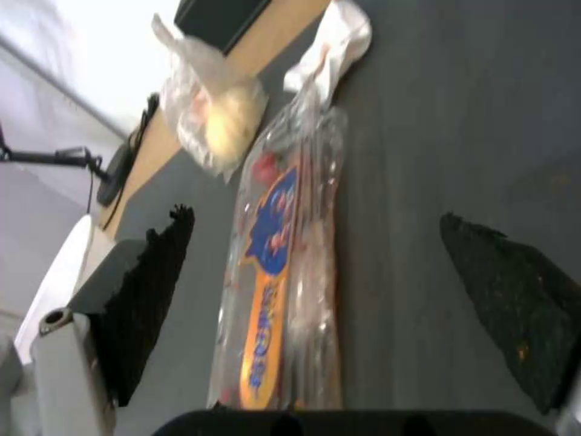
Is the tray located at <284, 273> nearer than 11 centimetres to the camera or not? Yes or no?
No.
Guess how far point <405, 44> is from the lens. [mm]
246
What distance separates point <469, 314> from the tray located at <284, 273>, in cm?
10.3
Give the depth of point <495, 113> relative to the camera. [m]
0.176
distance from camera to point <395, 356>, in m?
0.166
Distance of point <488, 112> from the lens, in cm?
17.9
